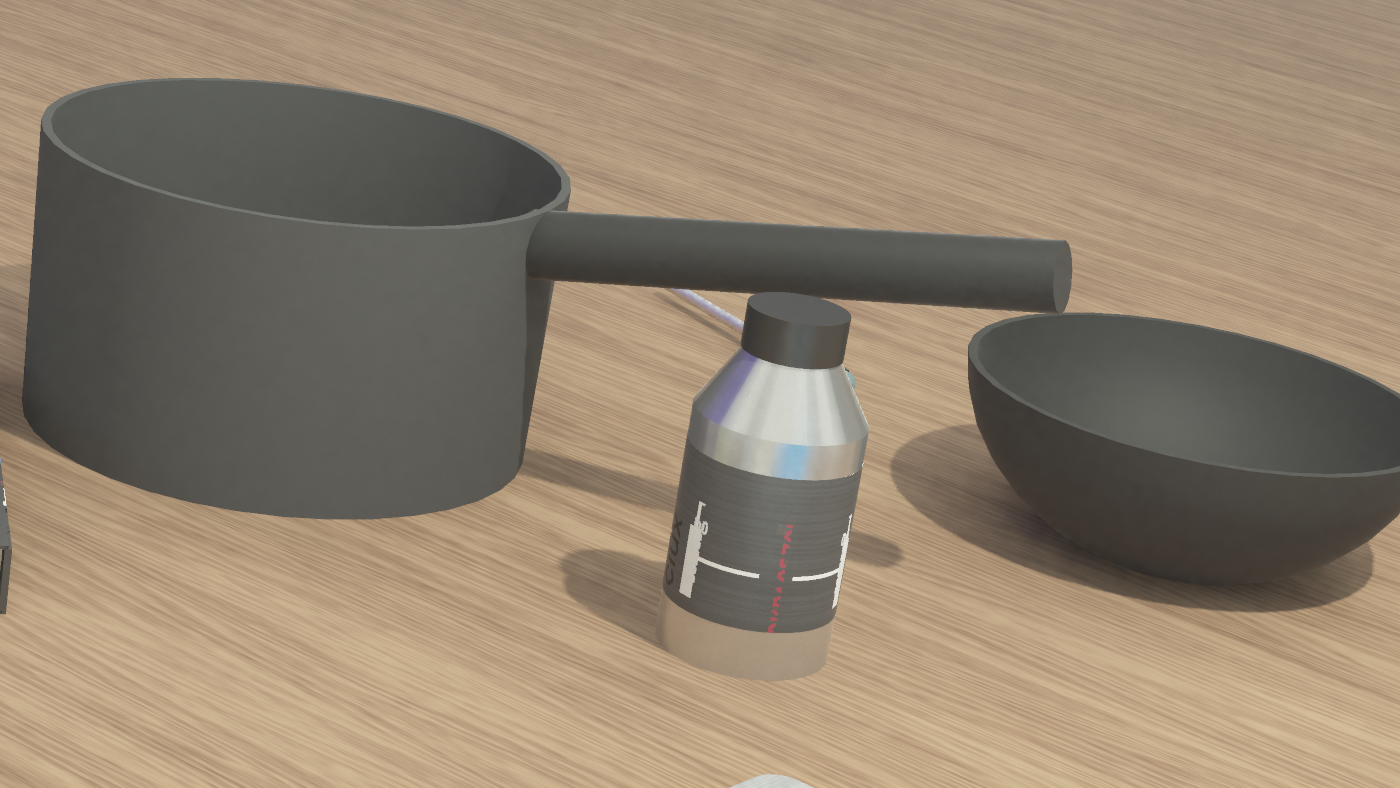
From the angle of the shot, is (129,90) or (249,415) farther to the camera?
(129,90)

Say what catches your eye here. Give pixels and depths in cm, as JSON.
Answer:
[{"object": "bowl", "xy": [1192, 417], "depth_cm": 116.2}]

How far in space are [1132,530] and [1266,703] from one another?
0.264 feet

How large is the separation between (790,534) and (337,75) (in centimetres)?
68.4

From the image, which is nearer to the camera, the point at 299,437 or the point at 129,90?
the point at 299,437

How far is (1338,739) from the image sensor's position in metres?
0.970

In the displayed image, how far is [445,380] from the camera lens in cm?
101.2

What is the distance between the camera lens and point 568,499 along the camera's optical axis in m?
1.060

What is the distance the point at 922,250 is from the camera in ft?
3.208

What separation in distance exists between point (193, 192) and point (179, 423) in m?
0.152

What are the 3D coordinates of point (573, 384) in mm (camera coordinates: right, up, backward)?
(-45, 3, -1172)

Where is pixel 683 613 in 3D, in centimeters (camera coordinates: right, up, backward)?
(-0.5, -6.3, -94.6)

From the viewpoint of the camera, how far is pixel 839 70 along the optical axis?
1.743 m

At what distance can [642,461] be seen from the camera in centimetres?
110.6

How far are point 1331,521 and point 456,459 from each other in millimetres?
277

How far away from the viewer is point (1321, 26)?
6.874 feet

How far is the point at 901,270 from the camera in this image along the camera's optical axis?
979mm

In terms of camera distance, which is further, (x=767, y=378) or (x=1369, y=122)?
(x=1369, y=122)
